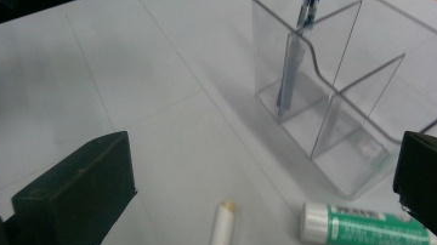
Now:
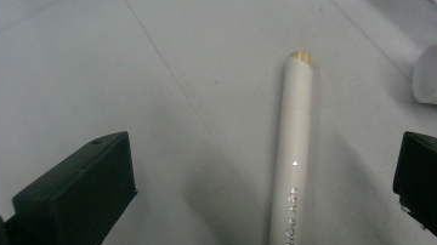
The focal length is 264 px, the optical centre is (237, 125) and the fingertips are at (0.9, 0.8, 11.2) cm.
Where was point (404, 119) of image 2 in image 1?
out of view
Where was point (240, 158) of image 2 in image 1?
out of view
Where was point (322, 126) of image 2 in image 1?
out of view
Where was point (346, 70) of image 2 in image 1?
[259, 212]
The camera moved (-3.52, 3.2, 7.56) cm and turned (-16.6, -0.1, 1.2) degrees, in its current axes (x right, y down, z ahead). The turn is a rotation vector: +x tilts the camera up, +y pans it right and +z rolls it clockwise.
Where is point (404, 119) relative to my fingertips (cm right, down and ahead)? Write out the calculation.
Match in image 1: out of view, so can't triangulate
Depth ≈ 11.8 cm
Right of the camera = (x − centre x) × depth ÷ focal length = (404 − 237) × 11.8 ÷ 264 = 7.5 cm
Down from the camera = (y − centre y) × depth ÷ focal length = (119 − 125) × 11.8 ÷ 264 = -0.3 cm
From the fingertips = (right, down, depth) − fingertips = (7.5, -0.3, 11.8) − (0.9, 0.8, 11.2) = (6.6, -1.1, 0.6) cm
Would closing now pinch that exact spot? no
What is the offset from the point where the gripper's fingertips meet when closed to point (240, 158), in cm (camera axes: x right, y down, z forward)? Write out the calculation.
Match in image 1: out of view, so can't triangulate
Depth ≈ 11.8 cm
Right of the camera = (x − centre x) × depth ÷ focal length = (240 − 237) × 11.8 ÷ 264 = 0.1 cm
Down from the camera = (y − centre y) × depth ÷ focal length = (158 − 125) × 11.8 ÷ 264 = 1.5 cm
From the fingertips = (right, down, depth) − fingertips = (0.1, 1.5, 11.8) − (0.9, 0.8, 11.2) = (-0.8, 0.7, 0.6) cm
Would closing now pinch that exact spot? yes
